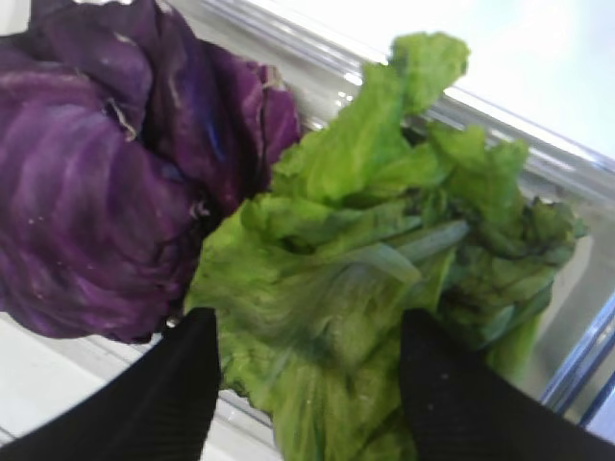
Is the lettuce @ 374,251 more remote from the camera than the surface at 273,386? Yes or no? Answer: no
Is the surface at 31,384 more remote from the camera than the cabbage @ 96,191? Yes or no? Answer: yes
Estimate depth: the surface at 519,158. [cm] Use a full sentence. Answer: The z-distance from the camera to the surface at 519,158 is 8.7 centimeters.
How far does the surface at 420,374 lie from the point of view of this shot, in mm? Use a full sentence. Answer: The estimated depth of the surface at 420,374 from the camera is 101 millimeters.
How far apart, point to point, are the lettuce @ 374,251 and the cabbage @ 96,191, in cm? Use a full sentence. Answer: A string stretched from the lettuce @ 374,251 to the cabbage @ 96,191 would measure 7.3 centimeters.
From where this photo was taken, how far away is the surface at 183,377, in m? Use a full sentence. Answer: The surface at 183,377 sits 0.091 meters from the camera.
